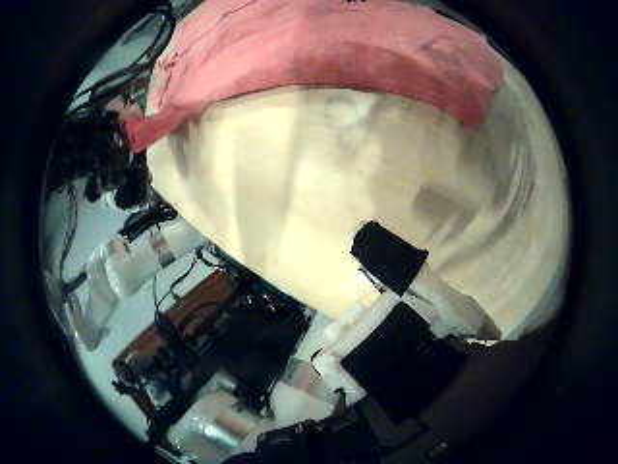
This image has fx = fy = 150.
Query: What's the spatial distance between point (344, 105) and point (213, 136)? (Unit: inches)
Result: ~6.8 inches
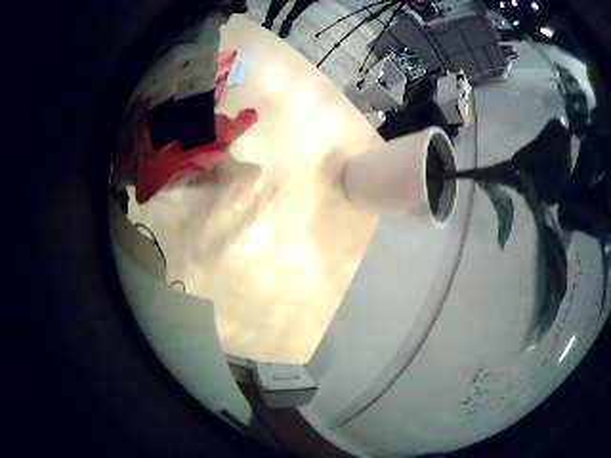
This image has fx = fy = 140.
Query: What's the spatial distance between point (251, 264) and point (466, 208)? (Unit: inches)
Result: ~35.1 inches
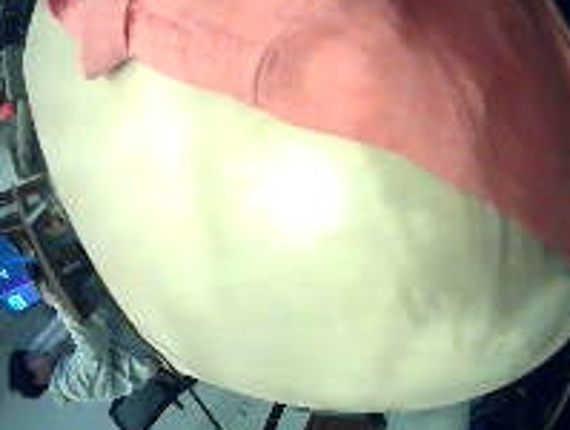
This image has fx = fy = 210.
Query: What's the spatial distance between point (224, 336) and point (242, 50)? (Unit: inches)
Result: ~8.3 inches
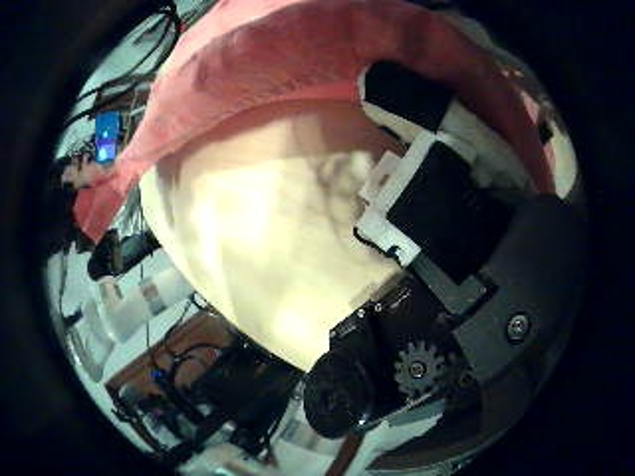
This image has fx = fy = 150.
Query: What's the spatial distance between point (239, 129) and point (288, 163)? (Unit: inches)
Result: ~2.2 inches
